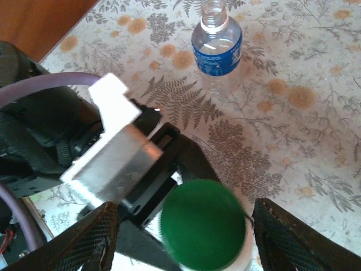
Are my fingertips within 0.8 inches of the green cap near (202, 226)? yes
